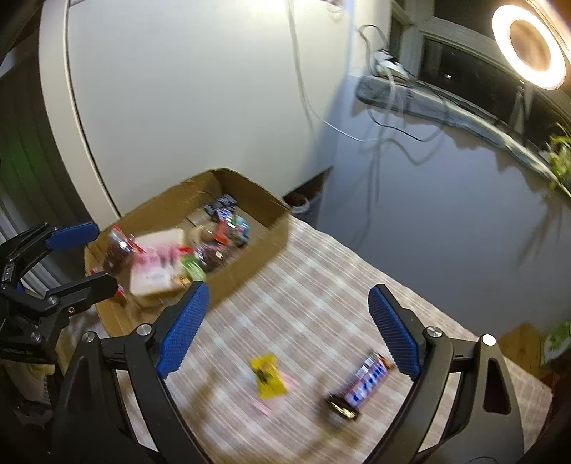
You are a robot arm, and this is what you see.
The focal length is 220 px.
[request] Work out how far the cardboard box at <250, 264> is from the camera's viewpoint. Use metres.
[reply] 0.248 metres
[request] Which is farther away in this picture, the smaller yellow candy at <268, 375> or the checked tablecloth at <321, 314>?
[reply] the checked tablecloth
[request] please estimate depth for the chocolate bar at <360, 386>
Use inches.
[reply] 6.3 inches
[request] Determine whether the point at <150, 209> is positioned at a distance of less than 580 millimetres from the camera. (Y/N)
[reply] Y
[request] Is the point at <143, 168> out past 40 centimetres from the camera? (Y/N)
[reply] N
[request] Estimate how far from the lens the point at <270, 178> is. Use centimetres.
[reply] 52.6 centimetres
